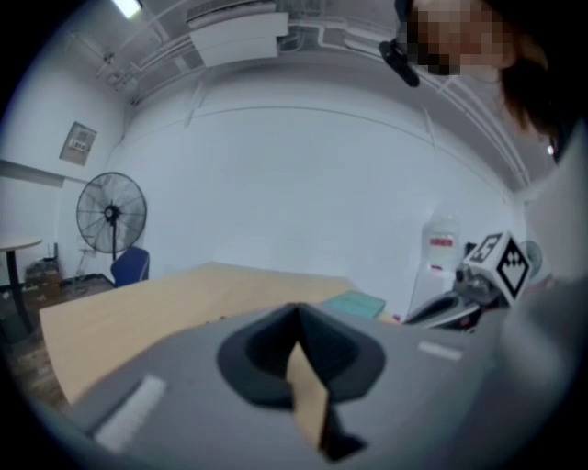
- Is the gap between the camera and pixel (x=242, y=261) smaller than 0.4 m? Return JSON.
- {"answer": false}
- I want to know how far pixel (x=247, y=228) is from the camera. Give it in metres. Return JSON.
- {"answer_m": 0.964}
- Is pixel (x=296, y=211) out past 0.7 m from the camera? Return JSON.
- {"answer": true}
